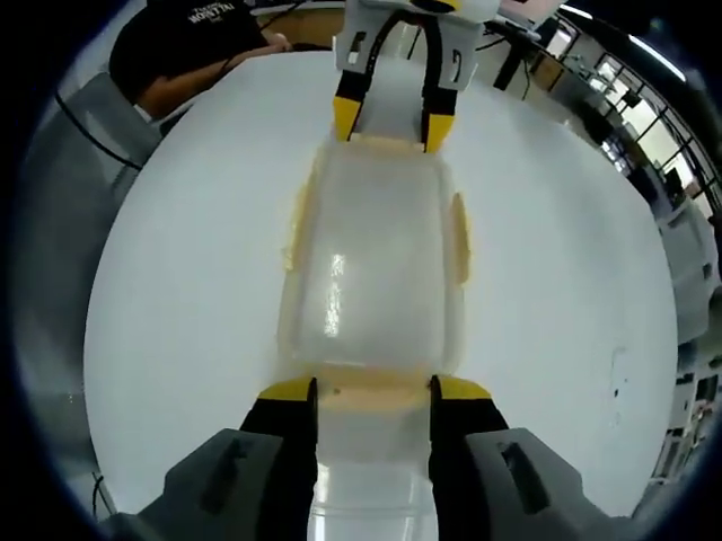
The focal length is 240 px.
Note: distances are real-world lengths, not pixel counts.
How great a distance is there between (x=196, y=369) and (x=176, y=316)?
4.1 centimetres

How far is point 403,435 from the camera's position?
122mm

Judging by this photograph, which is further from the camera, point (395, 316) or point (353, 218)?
point (353, 218)

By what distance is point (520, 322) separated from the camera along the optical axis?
0.154 metres

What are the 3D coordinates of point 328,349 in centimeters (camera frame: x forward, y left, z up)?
(12.5, 2.3, -4.1)

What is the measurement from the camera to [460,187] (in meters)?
0.188

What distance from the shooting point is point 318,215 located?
0.503 ft

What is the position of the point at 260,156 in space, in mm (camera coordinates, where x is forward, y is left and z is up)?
(177, 98, 106)

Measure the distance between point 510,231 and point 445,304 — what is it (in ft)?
0.337

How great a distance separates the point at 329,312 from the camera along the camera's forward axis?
0.132 m

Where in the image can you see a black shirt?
(193, 40)

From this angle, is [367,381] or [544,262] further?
[544,262]

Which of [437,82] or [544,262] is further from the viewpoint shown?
[544,262]

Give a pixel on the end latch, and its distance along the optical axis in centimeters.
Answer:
[373,393], 11.5 centimeters

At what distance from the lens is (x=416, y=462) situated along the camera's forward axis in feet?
0.382

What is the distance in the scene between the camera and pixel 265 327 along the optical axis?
13.5cm

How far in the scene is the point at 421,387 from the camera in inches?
4.71

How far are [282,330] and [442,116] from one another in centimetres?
19.2

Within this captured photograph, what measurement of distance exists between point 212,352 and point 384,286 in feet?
0.391
